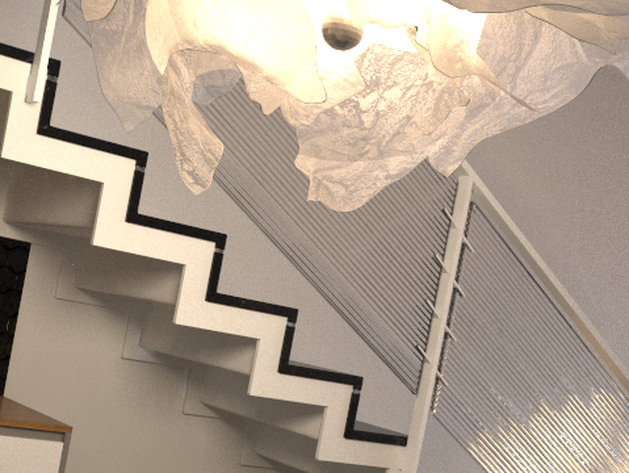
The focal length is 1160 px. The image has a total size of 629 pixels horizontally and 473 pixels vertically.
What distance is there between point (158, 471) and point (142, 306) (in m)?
0.63

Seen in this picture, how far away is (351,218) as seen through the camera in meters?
3.55

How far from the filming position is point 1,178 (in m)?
3.87

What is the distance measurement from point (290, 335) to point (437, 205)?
655 millimetres

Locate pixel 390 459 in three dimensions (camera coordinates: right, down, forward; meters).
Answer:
(0.25, 0.72, 3.75)

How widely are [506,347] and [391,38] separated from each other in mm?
2512

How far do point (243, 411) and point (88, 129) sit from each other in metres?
1.13

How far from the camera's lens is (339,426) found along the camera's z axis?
3626 mm

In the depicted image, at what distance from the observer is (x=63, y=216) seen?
11.3 ft

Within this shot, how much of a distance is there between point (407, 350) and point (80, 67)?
149 cm

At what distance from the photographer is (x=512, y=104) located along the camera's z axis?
1.58 m

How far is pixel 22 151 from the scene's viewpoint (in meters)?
3.00

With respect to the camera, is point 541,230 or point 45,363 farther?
point 541,230

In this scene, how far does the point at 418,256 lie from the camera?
3.71m

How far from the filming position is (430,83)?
64.5 inches

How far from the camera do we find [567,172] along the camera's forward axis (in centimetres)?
542

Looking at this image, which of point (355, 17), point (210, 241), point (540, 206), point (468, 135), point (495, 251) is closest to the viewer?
point (355, 17)

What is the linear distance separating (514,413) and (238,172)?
4.48 feet

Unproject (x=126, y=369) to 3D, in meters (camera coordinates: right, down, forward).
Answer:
(-0.68, 0.48, 4.18)

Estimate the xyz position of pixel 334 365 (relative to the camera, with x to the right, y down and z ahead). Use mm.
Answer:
(80, 527, 4716)

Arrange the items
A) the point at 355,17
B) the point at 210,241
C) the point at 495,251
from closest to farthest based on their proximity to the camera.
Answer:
the point at 355,17 < the point at 210,241 < the point at 495,251

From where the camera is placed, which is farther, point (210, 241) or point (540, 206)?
point (540, 206)

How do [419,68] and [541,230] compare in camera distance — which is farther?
[541,230]
